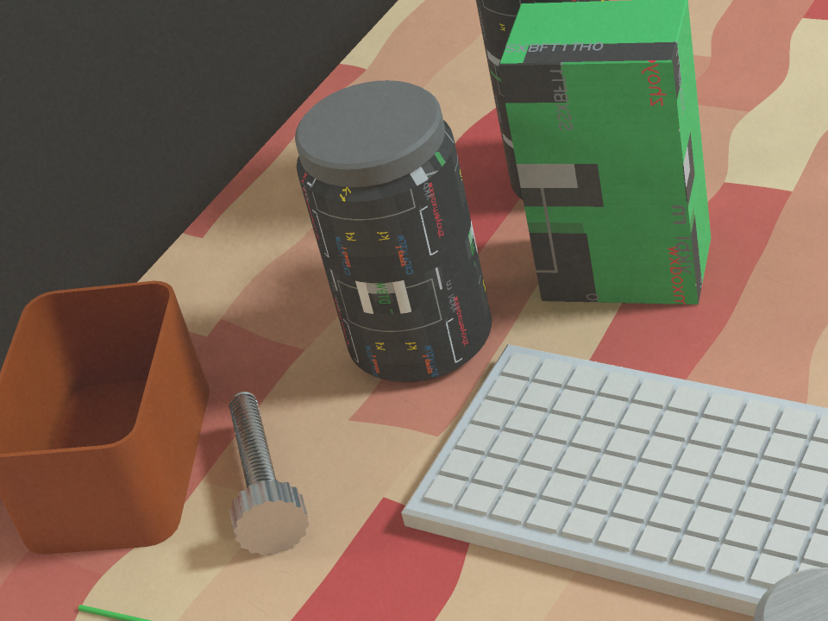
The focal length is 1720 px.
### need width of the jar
Approx. 8 cm.

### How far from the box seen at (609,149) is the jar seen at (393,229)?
Approx. 12 cm.

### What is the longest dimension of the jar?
Approx. 17 cm.

